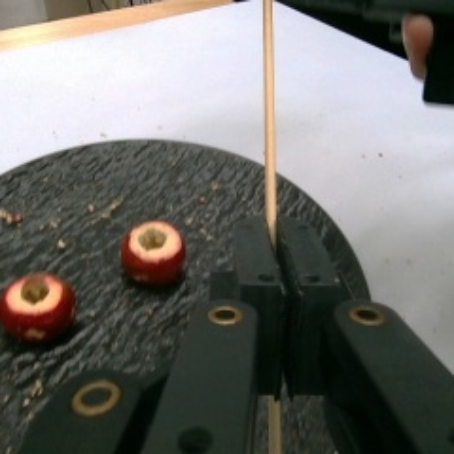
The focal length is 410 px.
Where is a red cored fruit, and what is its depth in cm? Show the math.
Pixel: (152, 244)
Edge pixels: (122, 253), (184, 253)
Size in pixels = 184 - 122 = 62 px
Real size ≈ 2.9 cm
Depth = focal length · real size / size in pixels = 410 · 2.9 / 62 = 19.2 cm
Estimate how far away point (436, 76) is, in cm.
15.4
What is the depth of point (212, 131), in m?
0.315
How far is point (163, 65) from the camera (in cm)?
38.2
